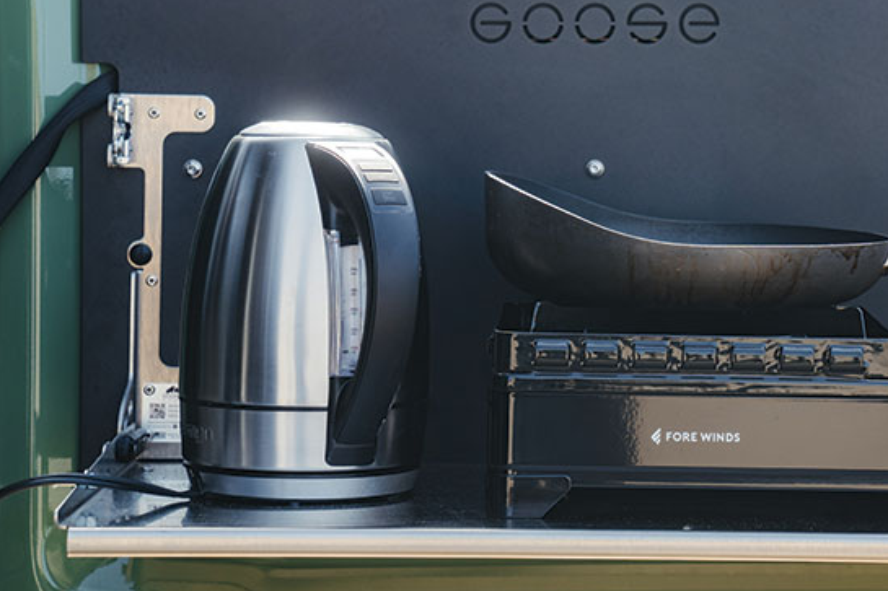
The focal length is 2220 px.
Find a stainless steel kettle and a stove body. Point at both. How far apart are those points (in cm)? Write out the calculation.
Stainless steel kettle: pixel (303, 321), depth ≈ 139.9 cm
Stove body: pixel (743, 411), depth ≈ 137.4 cm
Offset in the image plane ≈ 28.2 cm
Depth offset = 139.9 − 137.4 = 2.5 cm
Straight-line distance = √(offset in the image plane² + depth offset²) = √(28.2² + 2.5²) = 28.3 cm
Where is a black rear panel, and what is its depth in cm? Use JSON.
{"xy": [610, 83], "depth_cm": 156.2}
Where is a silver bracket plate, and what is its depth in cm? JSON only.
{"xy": [145, 256], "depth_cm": 153.3}
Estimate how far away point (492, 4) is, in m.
1.55
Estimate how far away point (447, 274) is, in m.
1.56
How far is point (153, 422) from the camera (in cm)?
152.5
